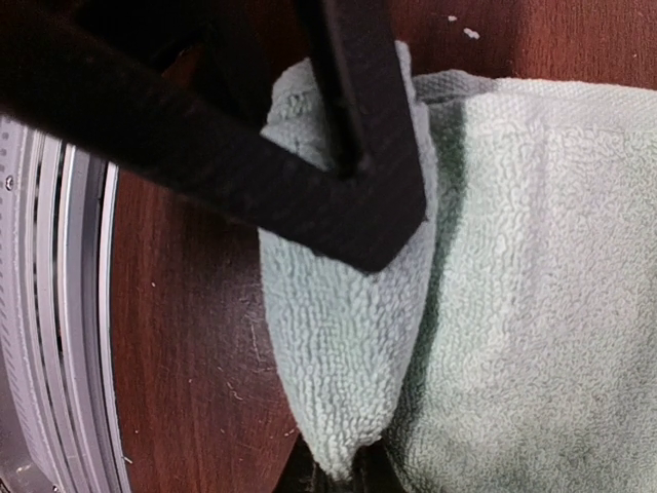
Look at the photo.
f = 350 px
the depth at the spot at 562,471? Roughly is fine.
around 8 cm
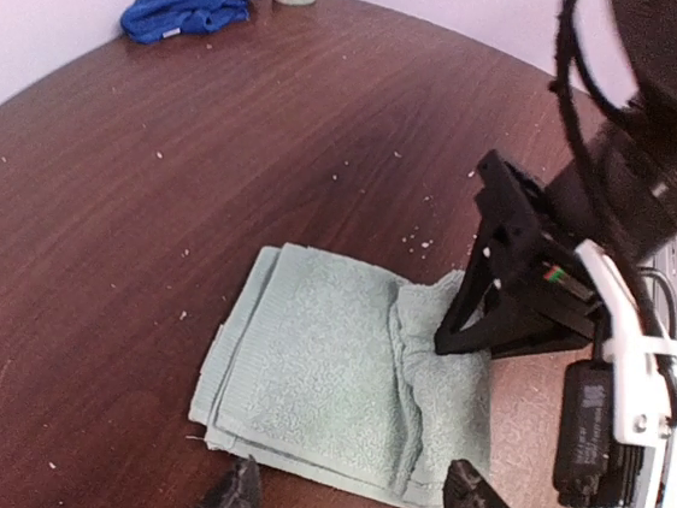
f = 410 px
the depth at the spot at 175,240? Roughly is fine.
around 27 cm
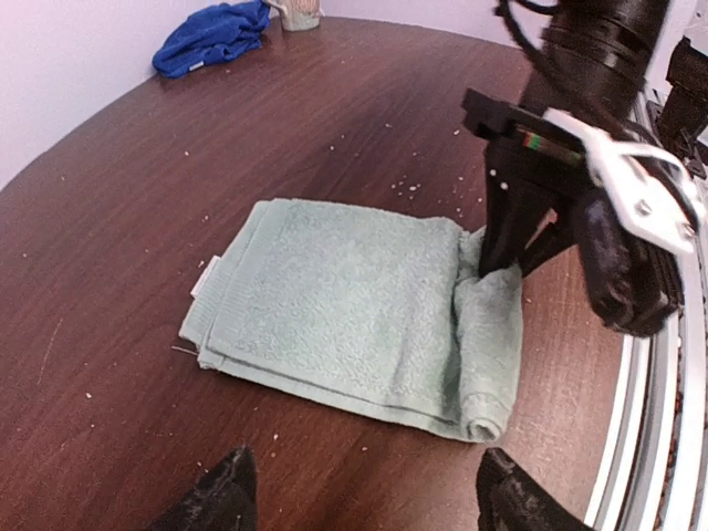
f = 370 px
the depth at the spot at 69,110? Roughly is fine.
around 40 cm
